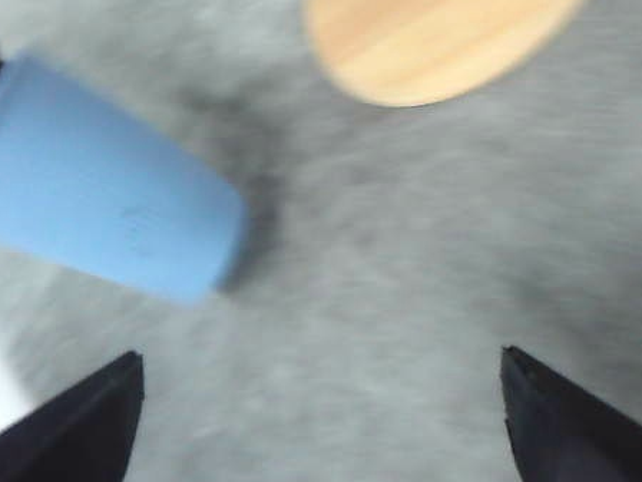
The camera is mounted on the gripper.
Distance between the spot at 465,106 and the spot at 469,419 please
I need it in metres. 0.121 metres.
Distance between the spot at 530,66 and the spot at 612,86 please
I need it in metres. 0.033 metres.
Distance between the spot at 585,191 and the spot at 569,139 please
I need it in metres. 0.021 metres.
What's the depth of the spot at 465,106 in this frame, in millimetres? 261 millimetres.
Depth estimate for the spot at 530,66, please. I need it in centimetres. 24.8 centimetres.
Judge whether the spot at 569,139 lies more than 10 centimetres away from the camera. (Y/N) Y.
